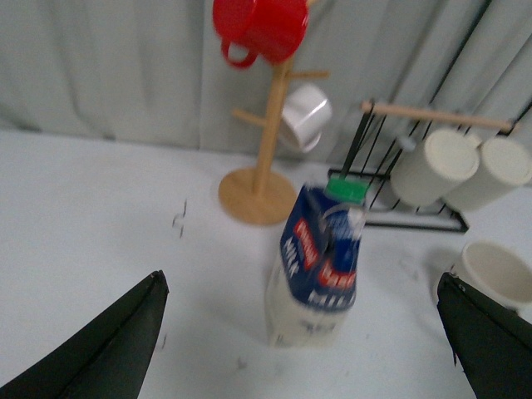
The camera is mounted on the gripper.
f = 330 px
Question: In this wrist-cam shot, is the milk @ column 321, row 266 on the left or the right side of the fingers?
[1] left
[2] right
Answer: 2

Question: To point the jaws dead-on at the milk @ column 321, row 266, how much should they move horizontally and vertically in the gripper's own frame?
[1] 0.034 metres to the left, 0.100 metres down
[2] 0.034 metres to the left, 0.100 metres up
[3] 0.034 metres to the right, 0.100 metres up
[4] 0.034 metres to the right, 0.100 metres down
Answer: 4

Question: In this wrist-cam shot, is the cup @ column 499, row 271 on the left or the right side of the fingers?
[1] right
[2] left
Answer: 1

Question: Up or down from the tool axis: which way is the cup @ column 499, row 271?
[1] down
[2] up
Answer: 1

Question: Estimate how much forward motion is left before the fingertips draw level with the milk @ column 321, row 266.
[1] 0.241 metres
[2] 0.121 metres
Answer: 2

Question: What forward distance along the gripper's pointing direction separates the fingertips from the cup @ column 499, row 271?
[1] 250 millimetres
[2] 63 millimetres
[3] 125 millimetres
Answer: 1

